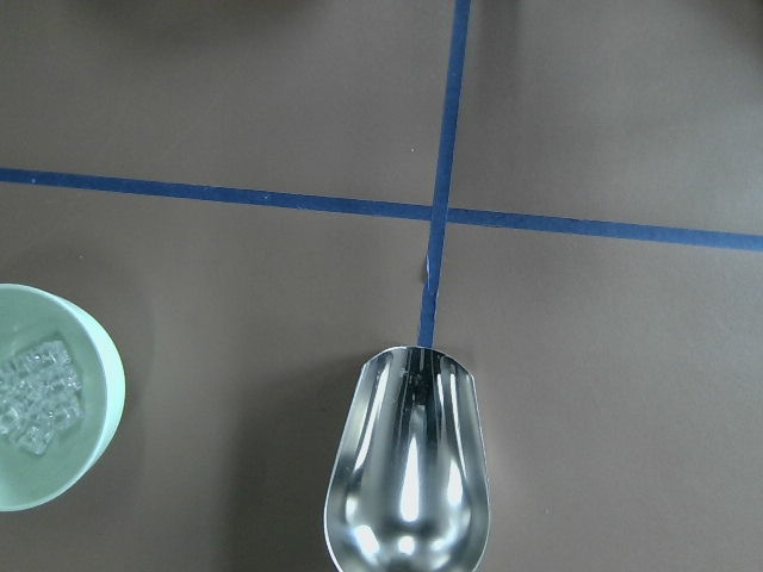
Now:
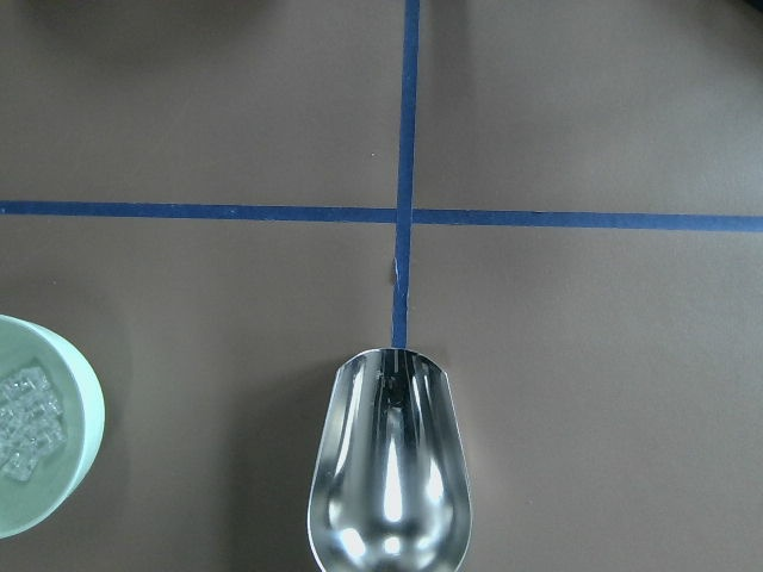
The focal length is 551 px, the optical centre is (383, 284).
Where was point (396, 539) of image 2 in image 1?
[410, 539]
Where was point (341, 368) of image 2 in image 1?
[367, 364]
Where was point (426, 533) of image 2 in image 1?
[441, 534]
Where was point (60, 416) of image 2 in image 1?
[78, 392]
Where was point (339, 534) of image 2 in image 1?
[353, 530]
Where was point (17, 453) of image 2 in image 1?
[33, 426]
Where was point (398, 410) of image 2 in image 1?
[422, 409]
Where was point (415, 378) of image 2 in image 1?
[440, 378]
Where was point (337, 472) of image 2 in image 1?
[357, 468]
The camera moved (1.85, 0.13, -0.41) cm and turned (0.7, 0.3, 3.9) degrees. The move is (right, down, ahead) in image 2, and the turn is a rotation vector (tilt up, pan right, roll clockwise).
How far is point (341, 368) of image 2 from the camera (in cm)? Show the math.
Same point in image 1: (367, 364)
Lens distortion: small
Corrected for the turn = (367, 364) rotated by (-0.7, -0.3, -3.9) degrees = (370, 372)
Parallax in x = 370 - 341 = 29 px
Pixels from centre = 370 - 383 = -13 px
Depth = (focal length * move right - pixels from centre * move ahead) / parallax = (551 * 1.85 - (-13) * (-0.41)) / 29 = (1019.35 - 5.33) / 29 = 1014.02 / 29 = 35.0 cm
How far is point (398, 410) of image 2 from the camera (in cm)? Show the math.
Same point in image 1: (422, 409)
Lens distortion: small
Corrected for the turn = (422, 409) rotated by (-0.7, -0.3, -3.9) degrees = (428, 413)
Parallax in x = 428 - 398 = 30 px
Pixels from centre = 428 - 383 = 45 px
Depth = (focal length * move right - pixels from centre * move ahead) / parallax = (551 * 1.85 - 45 * (-0.41)) / 30 = (1019.35 - (-18.45)) / 30 = 1037.8 / 30 = 34.6 cm
